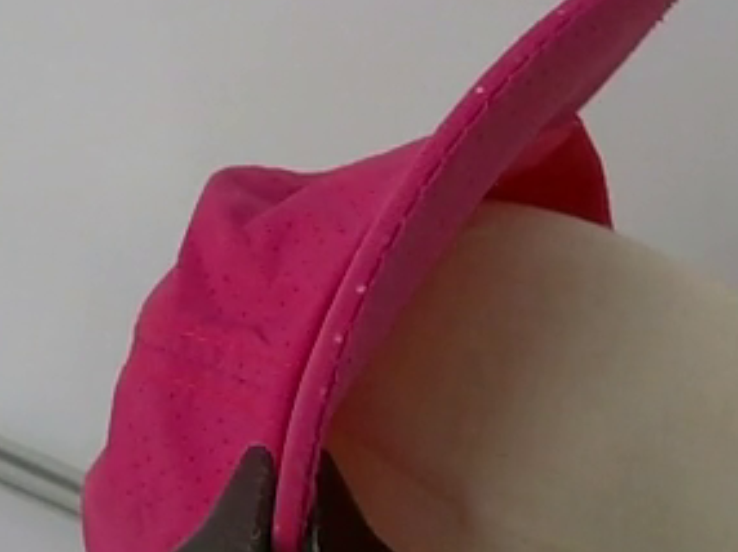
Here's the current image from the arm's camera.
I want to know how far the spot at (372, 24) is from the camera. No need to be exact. roughly 46 centimetres
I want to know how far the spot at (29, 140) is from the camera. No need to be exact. roughly 53 centimetres
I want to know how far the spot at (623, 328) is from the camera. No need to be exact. roughly 22 centimetres
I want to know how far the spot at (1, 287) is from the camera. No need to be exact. roughly 63 centimetres
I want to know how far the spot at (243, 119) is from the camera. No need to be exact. roughly 51 centimetres
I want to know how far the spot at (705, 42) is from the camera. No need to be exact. roughly 44 centimetres
